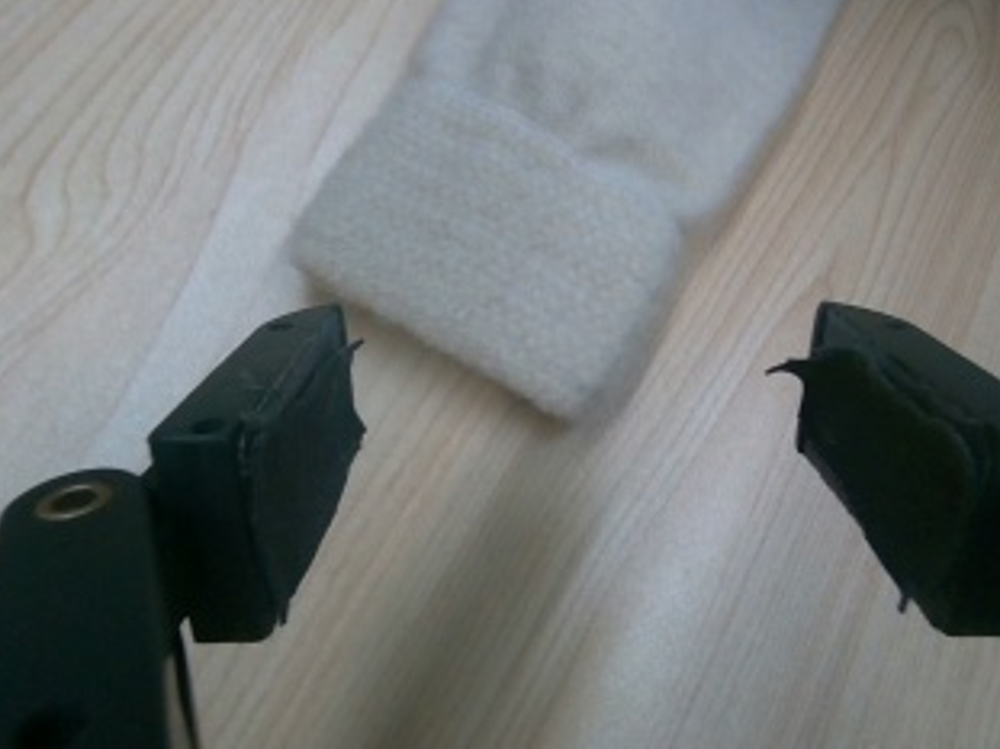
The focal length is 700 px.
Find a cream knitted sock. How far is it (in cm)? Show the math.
Pixel: (564, 139)
Opposite edges: (430, 40), (715, 208)
Size in pixels = sqrt((715 - 430)**2 + (208 - 40)**2) = 331 px
Physical size ~ 7.8 cm
Distance from the camera = focal length * physical size / size in pixels = 700 * 7.8 / 331 = 16.5 cm
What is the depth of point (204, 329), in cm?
14.5
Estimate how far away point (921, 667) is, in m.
0.15
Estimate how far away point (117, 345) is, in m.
0.14
